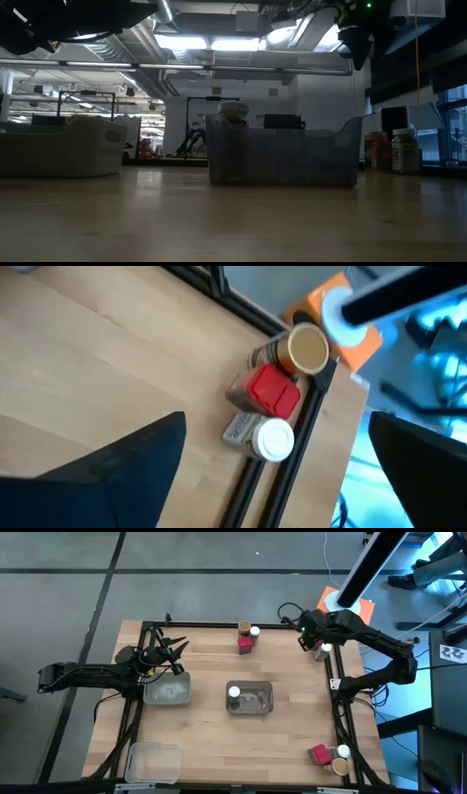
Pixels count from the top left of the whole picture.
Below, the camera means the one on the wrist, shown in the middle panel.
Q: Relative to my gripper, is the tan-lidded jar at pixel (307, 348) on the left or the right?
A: right
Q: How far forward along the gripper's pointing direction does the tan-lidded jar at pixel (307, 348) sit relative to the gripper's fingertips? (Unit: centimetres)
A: 20.6 centimetres
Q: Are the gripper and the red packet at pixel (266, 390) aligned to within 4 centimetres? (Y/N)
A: N
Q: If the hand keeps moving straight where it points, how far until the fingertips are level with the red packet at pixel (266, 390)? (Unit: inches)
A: 7.5 inches
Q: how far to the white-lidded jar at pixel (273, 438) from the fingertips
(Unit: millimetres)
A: 174 millimetres
